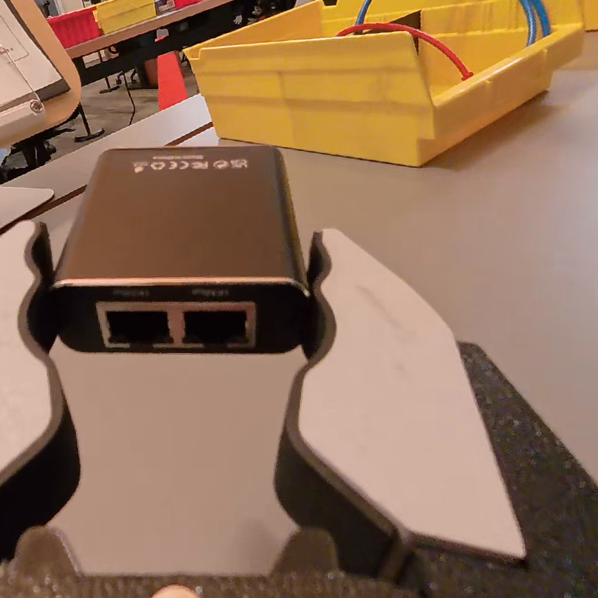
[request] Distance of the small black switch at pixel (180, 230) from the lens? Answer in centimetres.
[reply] 11.0
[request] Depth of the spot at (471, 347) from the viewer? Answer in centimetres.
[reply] 9.7
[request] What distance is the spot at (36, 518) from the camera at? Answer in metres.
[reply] 0.066
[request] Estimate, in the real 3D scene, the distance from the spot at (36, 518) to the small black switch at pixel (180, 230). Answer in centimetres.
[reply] 6.5
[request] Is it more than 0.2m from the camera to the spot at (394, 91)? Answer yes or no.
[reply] Yes
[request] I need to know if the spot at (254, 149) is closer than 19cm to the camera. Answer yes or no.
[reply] Yes
